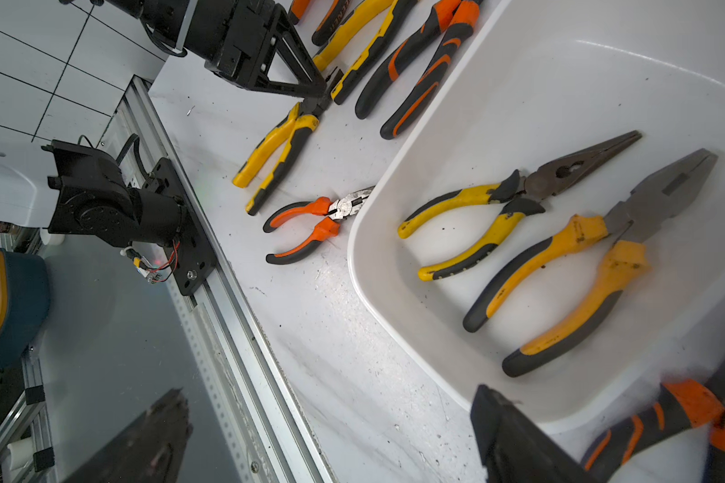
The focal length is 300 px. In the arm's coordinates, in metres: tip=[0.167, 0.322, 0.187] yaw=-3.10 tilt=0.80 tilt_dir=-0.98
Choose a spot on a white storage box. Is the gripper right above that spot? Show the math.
White storage box: at (608, 50)
Spot straight below the gripper: (418, 352)
Offset right in the image ≈ 0.129 m
Offset up in the image ≈ 0.193 m
Image right, in the arm's axes = (cos(yaw), sin(yaw)) = (cos(-3.10), sin(-3.10)) = (-0.999, -0.042)
Image up, in the arm's axes = (-sin(yaw), cos(yaw)) = (0.042, -0.999)
Move = offset right × image right + offset up × image up = 0.129 × (-0.999, -0.042) + 0.193 × (0.042, -0.999) = (-0.121, -0.198) m
New position = tip + move = (0.167, 0.322) + (-0.121, -0.198) = (0.046, 0.124) m
Distance to move = √((-0.121)² + (-0.198)²) = 0.232 m
Lined up (within 0.02 m)? 0.232 ≥ 0.02, so no
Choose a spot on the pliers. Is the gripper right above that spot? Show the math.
Pliers: at (562, 172)
Spot straight below the gripper: (418, 352)
Offset right in the image ≈ 0.094 m
Offset up in the image ≈ 0.113 m
Image right, in the arm's axes = (cos(yaw), sin(yaw)) = (cos(-3.10), sin(-3.10)) = (-0.999, -0.042)
Image up, in the arm's axes = (-sin(yaw), cos(yaw)) = (0.042, -0.999)
Move = offset right × image right + offset up × image up = 0.094 × (-0.999, -0.042) + 0.113 × (0.042, -0.999) = (-0.089, -0.117) m
New position = tip + move = (0.167, 0.322) + (-0.089, -0.117) = (0.078, 0.205) m
Distance to move = √((-0.089)² + (-0.117)²) = 0.147 m
Lined up (within 0.02 m)? 0.147 ≥ 0.02, so no
